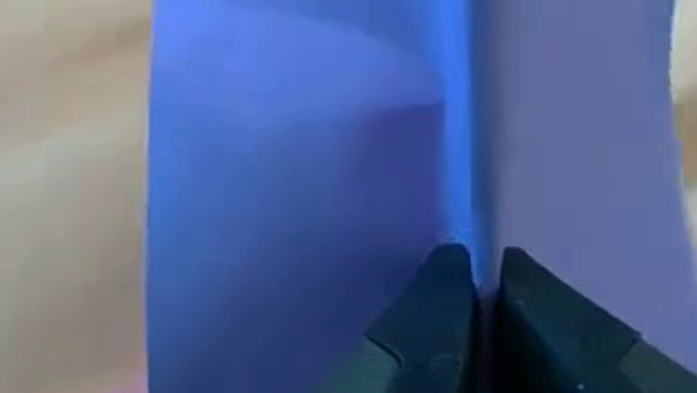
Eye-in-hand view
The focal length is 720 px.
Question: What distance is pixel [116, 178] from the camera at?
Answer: 25.2cm

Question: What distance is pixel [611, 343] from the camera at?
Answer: 7.2cm

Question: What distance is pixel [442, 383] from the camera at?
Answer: 6.5cm

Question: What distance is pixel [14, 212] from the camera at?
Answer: 23.9cm

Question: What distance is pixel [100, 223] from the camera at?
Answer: 24.7cm

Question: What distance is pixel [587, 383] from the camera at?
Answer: 6.5cm

